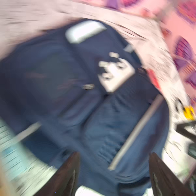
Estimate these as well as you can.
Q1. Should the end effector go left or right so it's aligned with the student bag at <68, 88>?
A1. Left

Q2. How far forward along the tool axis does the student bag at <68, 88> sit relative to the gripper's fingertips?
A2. 16.4 centimetres

